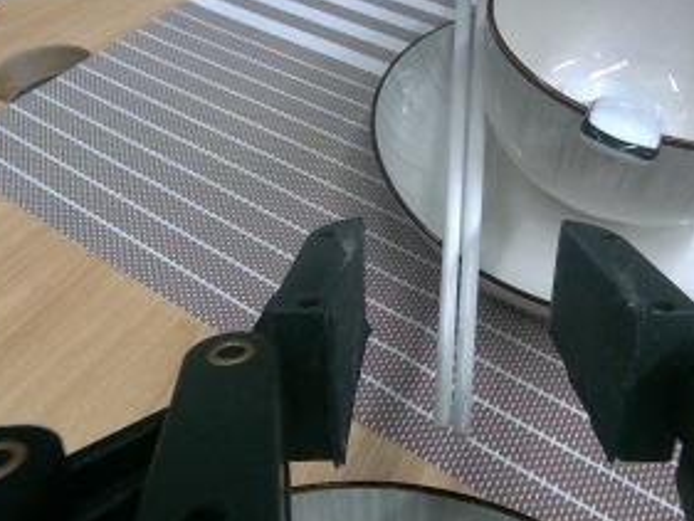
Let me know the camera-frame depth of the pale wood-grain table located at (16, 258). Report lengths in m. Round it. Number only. 0.21
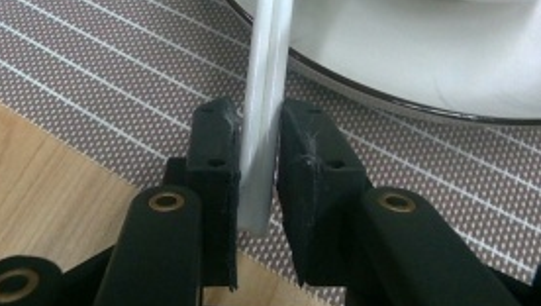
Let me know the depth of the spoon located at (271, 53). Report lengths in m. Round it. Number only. 0.10
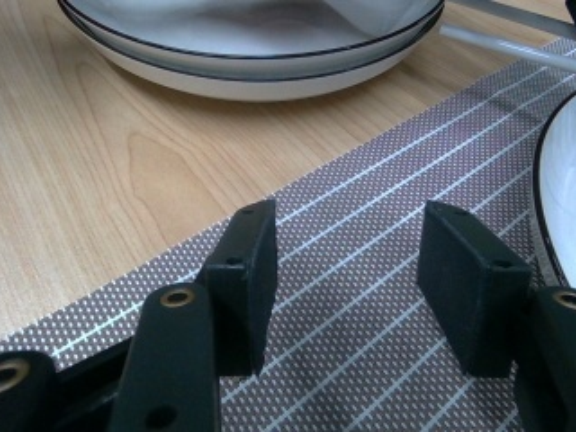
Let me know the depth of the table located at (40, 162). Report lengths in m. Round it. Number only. 0.15
